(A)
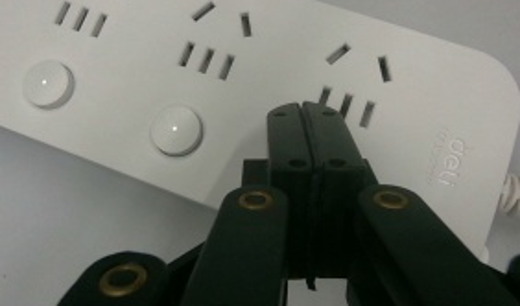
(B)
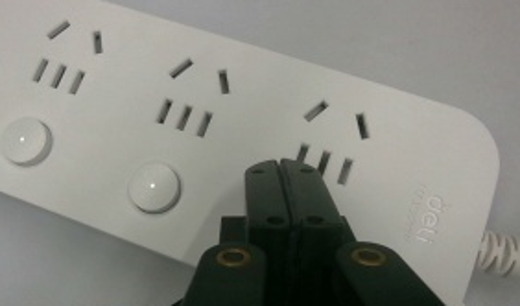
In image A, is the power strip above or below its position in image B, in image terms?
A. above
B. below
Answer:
A
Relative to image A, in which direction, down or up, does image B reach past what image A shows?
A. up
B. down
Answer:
A
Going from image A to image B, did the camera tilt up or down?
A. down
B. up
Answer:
B
